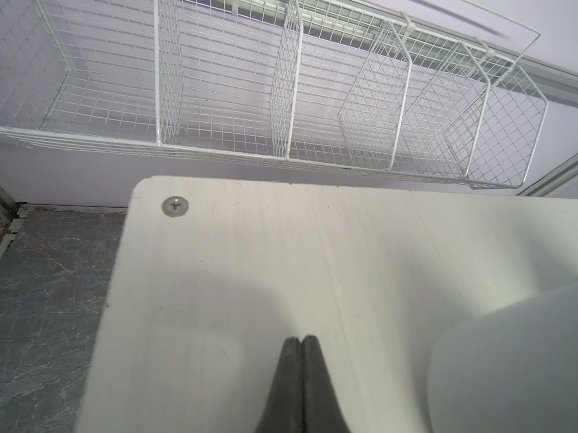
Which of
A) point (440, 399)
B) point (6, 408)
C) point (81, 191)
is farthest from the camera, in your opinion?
point (81, 191)

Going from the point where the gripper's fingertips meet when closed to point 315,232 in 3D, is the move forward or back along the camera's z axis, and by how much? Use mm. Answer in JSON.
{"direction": "forward", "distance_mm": 41}

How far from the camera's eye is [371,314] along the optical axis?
0.118 meters

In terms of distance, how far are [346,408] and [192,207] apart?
108mm

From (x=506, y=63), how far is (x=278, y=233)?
1.374ft

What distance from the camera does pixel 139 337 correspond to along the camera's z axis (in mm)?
91

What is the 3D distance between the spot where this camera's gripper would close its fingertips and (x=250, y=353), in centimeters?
1.8

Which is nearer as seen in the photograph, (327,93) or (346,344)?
(346,344)

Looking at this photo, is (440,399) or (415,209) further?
(415,209)

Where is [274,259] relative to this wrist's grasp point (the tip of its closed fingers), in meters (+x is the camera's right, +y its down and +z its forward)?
(-0.010, -0.029, 0.026)

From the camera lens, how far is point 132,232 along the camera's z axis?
0.366 feet

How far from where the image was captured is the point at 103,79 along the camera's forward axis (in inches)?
12.35

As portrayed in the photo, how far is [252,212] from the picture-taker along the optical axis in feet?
0.438

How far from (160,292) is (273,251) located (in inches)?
2.03

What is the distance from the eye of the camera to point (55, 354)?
13.71 inches

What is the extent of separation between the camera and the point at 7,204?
44.4cm

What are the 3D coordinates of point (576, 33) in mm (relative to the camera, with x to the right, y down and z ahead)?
(405, -242, 329)

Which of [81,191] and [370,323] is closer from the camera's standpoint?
[370,323]

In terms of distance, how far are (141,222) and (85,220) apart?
18.01 inches

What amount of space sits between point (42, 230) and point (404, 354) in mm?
575

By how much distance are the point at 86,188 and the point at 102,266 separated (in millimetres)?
143

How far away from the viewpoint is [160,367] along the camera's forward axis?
88 millimetres

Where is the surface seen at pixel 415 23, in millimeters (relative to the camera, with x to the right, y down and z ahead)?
(150, -214, 281)

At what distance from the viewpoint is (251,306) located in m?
0.107

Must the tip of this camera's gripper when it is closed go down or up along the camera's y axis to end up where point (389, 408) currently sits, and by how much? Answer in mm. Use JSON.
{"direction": "down", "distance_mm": 24}

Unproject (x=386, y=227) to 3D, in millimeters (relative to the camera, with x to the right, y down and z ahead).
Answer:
(62, 6, 152)

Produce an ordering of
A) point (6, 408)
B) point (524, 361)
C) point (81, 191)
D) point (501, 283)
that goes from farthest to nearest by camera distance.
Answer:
1. point (81, 191)
2. point (6, 408)
3. point (501, 283)
4. point (524, 361)
